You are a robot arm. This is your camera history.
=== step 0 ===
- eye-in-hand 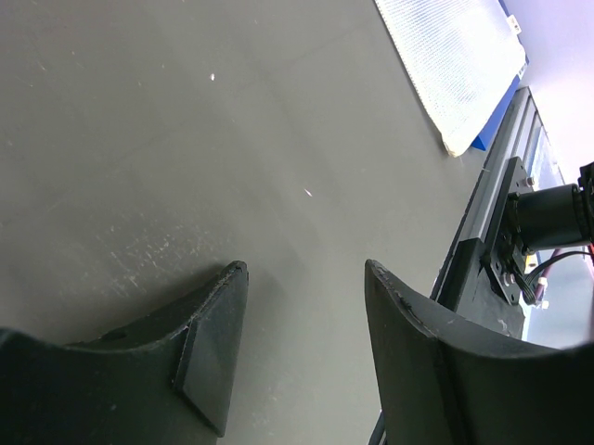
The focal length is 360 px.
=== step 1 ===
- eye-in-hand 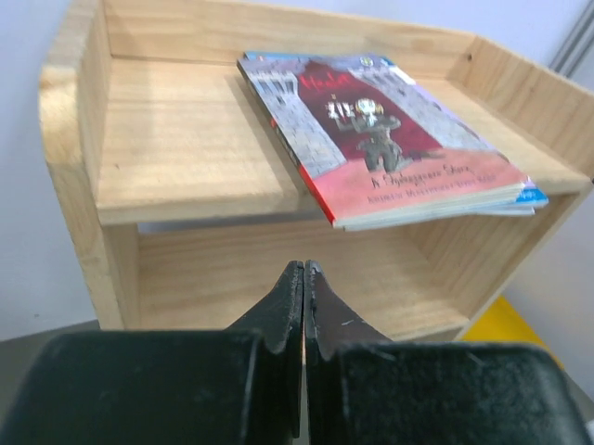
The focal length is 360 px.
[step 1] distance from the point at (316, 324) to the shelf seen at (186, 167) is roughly 15.6 centimeters
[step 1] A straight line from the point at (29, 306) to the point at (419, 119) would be 56.7 centimeters long.
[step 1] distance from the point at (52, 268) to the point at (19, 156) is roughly 17.6 centimeters
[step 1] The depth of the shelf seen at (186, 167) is 21.0 centimeters.
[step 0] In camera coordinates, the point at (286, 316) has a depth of 16.8 centimeters.
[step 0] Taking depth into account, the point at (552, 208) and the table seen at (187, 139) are 35.2 centimeters apart.
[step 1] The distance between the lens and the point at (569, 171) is 30.4 centimeters.
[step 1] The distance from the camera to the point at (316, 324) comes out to 8.3 centimeters.
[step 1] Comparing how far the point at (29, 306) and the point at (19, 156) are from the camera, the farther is the point at (29, 306).
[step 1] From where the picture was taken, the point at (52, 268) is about 48.0 centimeters away.
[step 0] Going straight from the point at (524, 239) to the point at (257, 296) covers 32.3 centimeters.
